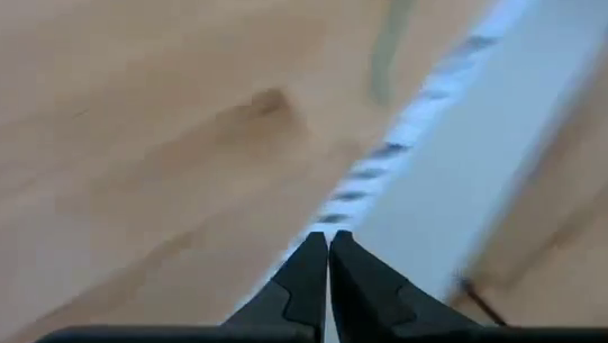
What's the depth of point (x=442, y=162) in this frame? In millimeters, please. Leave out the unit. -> 220
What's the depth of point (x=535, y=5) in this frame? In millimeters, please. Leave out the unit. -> 267
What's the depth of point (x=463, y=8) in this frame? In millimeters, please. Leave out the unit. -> 247
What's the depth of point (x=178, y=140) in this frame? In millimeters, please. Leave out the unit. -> 178
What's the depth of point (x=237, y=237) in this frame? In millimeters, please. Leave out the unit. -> 178
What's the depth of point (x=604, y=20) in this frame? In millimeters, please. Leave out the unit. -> 286
